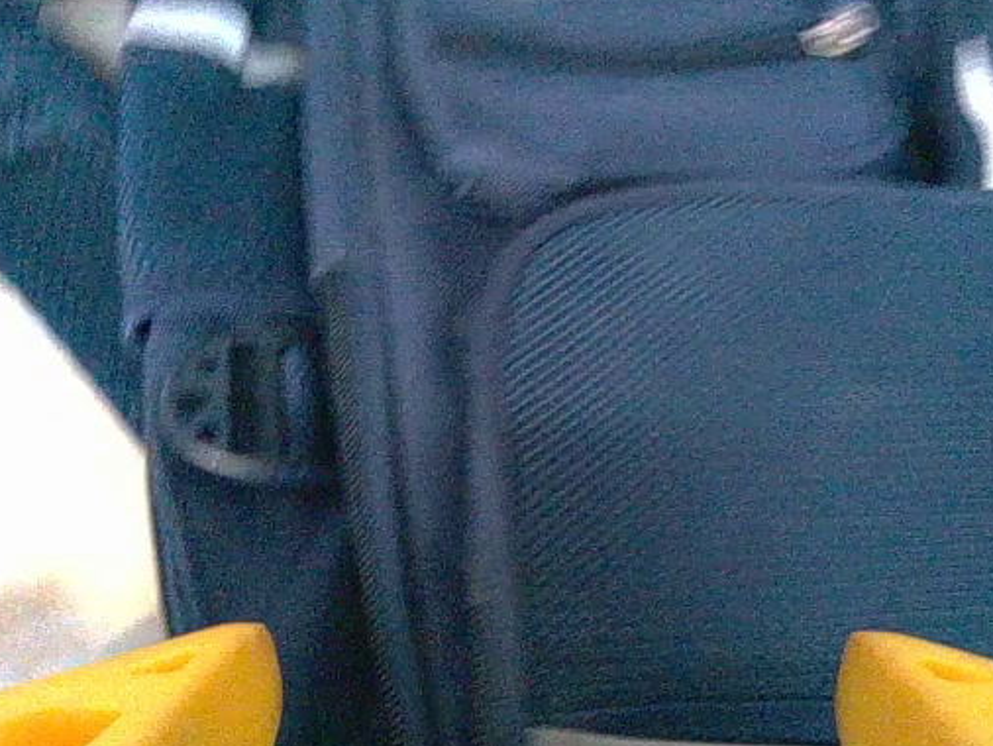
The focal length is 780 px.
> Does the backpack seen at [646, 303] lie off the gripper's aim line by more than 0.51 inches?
yes
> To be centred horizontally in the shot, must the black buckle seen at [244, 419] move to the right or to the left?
right
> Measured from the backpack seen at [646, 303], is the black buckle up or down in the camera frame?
down
